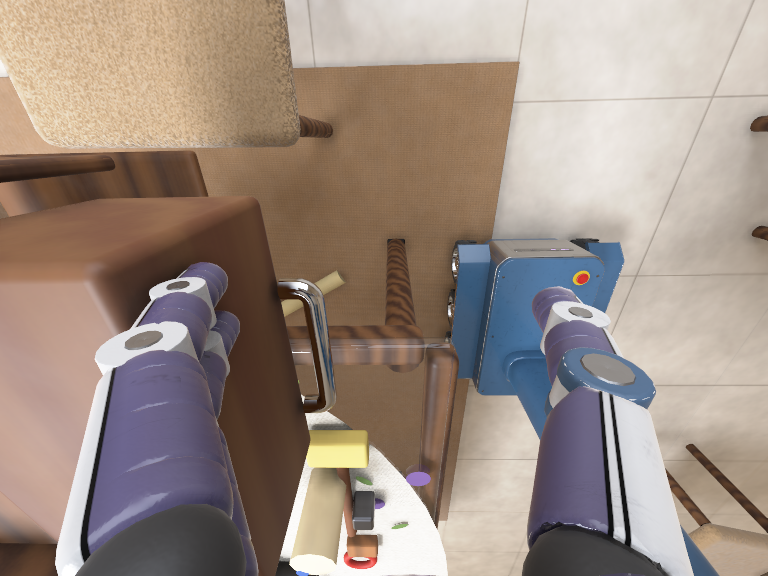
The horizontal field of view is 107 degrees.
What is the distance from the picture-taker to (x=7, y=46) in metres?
0.450

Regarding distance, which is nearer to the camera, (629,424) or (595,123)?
(629,424)

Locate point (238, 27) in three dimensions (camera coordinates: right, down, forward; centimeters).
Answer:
(-22.1, -39.6, 43.4)

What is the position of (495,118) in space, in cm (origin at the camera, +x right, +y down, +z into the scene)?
(34.8, -53.0, 89.2)

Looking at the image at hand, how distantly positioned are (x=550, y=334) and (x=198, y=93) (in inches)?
24.55

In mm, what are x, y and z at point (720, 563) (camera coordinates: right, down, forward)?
(1433, 1173, 1215)

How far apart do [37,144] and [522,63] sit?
1.574 m

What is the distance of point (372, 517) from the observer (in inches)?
20.37

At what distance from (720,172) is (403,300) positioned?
1.205 meters

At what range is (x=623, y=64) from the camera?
0.834 metres

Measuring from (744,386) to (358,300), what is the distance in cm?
193.9

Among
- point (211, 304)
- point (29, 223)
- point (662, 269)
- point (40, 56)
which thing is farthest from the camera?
point (662, 269)

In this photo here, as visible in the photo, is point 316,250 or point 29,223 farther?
point 316,250

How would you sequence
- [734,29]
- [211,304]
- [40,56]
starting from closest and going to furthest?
[211,304], [40,56], [734,29]

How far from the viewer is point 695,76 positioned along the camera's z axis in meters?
0.844

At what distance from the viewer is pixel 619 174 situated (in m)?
0.971

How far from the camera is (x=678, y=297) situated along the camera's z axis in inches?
46.57

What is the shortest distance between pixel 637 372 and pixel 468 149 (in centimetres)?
100.4

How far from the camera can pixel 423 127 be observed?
0.907m

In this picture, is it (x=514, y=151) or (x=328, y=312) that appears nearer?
(x=514, y=151)

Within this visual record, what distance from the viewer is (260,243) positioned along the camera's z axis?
0.186 metres

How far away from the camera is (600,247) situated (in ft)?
3.021

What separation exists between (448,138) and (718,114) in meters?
0.834
